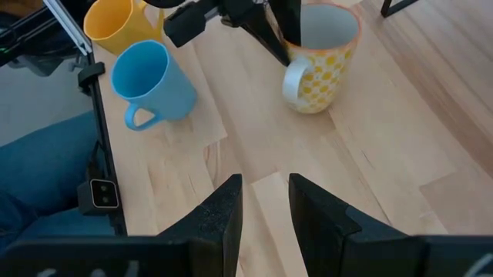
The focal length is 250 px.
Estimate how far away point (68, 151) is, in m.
0.56
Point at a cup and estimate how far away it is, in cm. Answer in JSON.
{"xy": [125, 25], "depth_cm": 35.5}
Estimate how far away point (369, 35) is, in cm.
35.4
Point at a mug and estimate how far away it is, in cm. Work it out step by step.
Pixel: (168, 87)
Edges: (137, 43), (165, 118)
Size in pixels = sqrt((165 - 137)**2 + (118 - 43)**2) = 80 px
Actual size ~ 10.8 cm
Distance from the camera = focal length * actual size / size in pixels = 250 * 10.8 / 80 = 33.8 cm
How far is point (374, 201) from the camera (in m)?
0.29
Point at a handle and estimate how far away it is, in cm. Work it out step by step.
Pixel: (300, 66)
Edges: (288, 101), (304, 58)
Size in pixels = sqrt((304 - 288)**2 + (101 - 58)**2) = 46 px
Actual size ~ 4.5 cm
Distance from the camera = focal length * actual size / size in pixels = 250 * 4.5 / 46 = 24.5 cm
